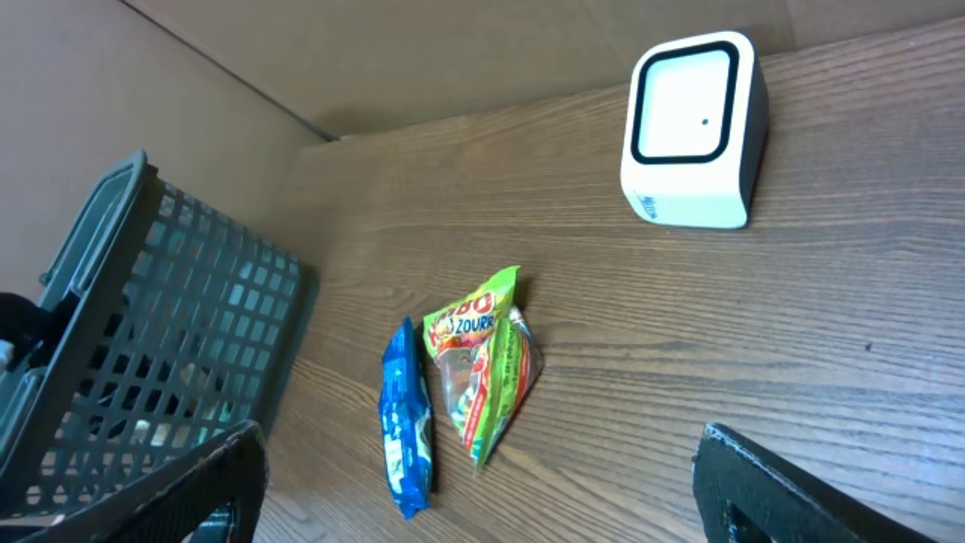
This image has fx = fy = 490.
Could you tell me how long the blue wrapper is in the real world? Reply in plain English. -> Somewhere around 17 cm.
check: width of the blue wrapper < 2.4 cm? Answer yes or no. -> no
Tell which is farther away: the grey basket or the blue wrapper. Reply in plain English. -> The grey basket is more distant.
